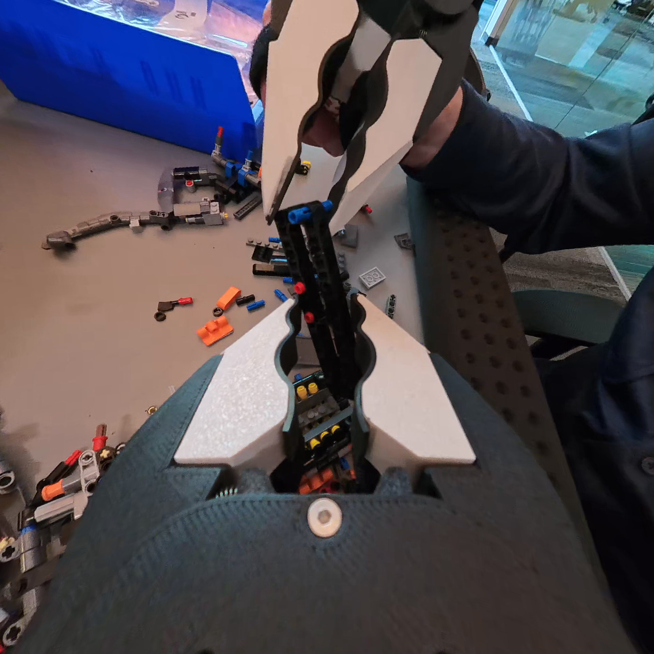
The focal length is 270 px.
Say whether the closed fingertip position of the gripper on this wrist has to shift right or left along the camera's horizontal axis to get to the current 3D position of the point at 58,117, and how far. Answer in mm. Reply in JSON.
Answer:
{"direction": "left", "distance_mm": 303}

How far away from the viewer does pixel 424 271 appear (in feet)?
0.907

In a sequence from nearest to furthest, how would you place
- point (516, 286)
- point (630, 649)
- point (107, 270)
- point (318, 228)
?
point (630, 649)
point (318, 228)
point (107, 270)
point (516, 286)

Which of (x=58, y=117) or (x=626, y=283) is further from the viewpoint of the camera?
(x=626, y=283)

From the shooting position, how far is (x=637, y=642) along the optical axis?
232mm

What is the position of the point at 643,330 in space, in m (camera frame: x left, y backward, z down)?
(-0.274, -0.237, 0.003)

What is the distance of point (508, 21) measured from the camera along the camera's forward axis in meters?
2.936

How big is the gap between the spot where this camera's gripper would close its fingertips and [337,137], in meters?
0.116

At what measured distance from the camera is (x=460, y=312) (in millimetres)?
254

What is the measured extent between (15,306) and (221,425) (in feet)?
0.823

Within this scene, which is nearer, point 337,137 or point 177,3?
point 337,137

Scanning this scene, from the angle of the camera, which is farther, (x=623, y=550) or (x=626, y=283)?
(x=626, y=283)

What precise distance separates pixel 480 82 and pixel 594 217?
0.714ft

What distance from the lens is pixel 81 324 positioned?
0.208 metres

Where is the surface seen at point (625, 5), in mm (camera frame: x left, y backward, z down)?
(-3128, -2875, -3371)

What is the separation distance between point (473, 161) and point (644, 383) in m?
0.244

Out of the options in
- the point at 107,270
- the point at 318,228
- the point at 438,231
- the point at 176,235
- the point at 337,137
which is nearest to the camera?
the point at 318,228

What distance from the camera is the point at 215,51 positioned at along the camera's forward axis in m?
0.229

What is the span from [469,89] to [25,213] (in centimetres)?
40.3

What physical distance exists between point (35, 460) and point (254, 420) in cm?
19.3

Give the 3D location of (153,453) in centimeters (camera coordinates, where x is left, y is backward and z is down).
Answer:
(4.0, -6.4, 2.9)

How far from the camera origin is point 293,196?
31.5 cm

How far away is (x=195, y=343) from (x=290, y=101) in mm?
173

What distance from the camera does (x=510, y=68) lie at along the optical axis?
278.1cm

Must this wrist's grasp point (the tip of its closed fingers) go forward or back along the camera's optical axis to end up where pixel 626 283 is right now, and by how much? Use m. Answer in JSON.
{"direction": "forward", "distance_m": 1.369}

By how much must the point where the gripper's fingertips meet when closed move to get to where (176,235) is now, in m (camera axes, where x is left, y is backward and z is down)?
(0.143, -0.110, -0.072)

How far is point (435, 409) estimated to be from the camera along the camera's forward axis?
74mm
